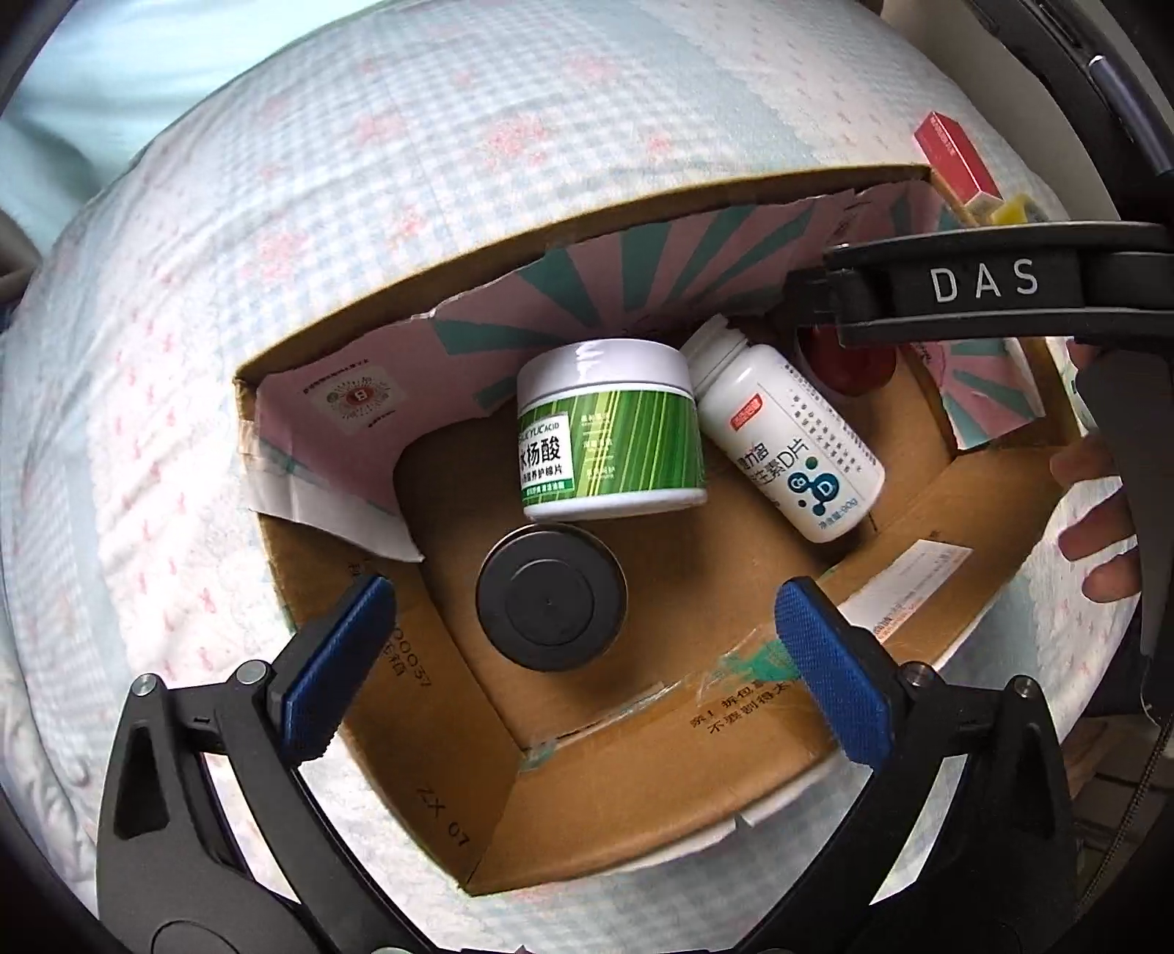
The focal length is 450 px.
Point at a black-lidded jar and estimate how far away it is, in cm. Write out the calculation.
Location: (551, 607)
Edge pixels: (475, 598), (627, 598)
Apparent size = 627 - 475 = 152 px
True size ≈ 5.1 cm
Depth = focal length * true size / apparent size = 450 * 5.1 / 152 = 15.1 cm
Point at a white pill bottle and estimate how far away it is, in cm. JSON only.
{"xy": [789, 436], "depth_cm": 16.4}
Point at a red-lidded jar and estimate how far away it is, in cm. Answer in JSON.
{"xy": [843, 362], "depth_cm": 18.6}
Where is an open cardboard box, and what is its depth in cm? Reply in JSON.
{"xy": [734, 742], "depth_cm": 11.3}
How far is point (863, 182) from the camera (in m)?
0.14
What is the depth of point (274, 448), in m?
0.11
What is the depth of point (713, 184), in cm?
12.3
